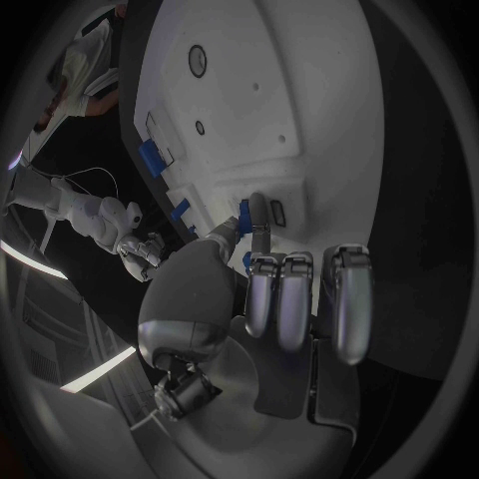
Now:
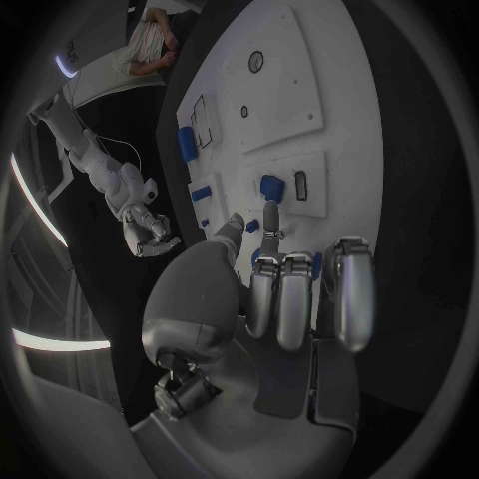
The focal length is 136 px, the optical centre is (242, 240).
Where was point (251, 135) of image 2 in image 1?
[215, 154]
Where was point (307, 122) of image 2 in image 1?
[280, 146]
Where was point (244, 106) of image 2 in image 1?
[198, 121]
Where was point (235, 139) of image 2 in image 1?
[198, 153]
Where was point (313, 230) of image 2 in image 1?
[298, 247]
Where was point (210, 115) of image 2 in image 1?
[164, 131]
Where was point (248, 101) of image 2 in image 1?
[201, 114]
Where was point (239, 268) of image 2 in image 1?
[234, 263]
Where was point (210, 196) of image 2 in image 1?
[190, 208]
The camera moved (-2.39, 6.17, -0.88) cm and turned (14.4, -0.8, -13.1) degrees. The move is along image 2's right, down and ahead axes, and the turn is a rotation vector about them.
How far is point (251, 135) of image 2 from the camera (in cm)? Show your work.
Same point in image 1: (215, 154)
Lens distortion: too large to triangulate
Depth by eye ~ 14.4 cm
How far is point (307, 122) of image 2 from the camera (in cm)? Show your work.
Same point in image 1: (280, 146)
Lens distortion: too large to triangulate
Depth by eye ~ 9.4 cm
